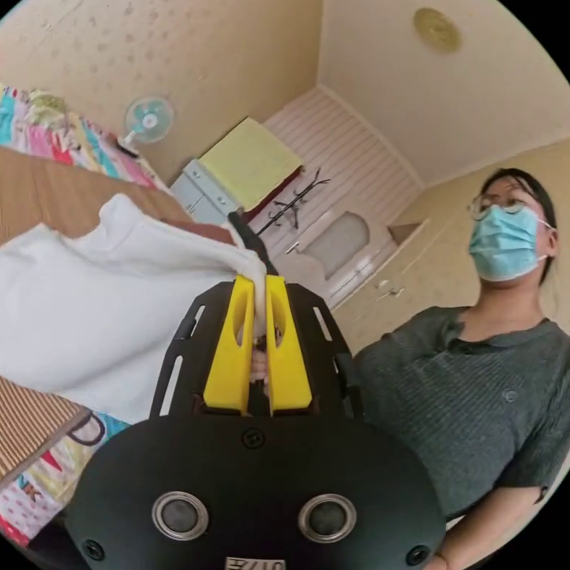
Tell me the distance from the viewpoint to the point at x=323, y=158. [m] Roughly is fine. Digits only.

2.6

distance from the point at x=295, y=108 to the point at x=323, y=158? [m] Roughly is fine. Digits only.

1.0

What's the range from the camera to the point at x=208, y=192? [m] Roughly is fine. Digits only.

2.1

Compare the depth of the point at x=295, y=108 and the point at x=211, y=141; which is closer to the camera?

point at x=211, y=141

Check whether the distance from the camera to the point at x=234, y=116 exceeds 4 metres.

no

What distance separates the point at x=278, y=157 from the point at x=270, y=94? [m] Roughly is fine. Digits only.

1.0

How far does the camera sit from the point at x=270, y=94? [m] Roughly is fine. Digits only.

2.1

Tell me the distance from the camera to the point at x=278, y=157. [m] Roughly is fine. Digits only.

2.2

